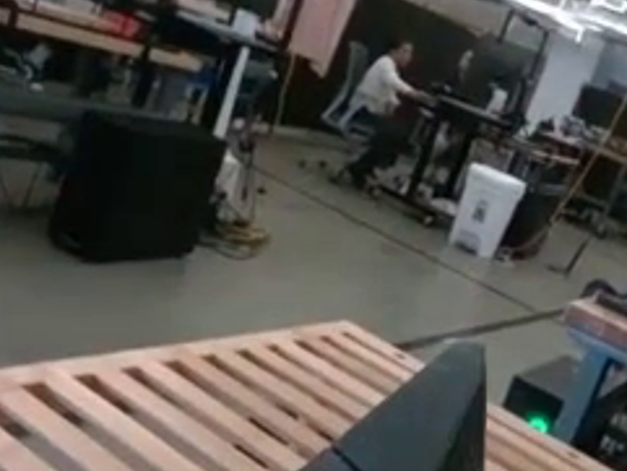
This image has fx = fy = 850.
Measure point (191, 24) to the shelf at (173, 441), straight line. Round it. 3.5 m
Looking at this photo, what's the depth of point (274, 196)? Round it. 5.4 m
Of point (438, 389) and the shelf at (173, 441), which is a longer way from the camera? the shelf at (173, 441)
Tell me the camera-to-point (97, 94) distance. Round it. 4.0 m
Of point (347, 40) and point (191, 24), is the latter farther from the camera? no
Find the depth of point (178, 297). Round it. 3.5 m
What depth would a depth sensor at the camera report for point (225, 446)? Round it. 0.4 m
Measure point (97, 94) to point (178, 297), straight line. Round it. 1.1 m
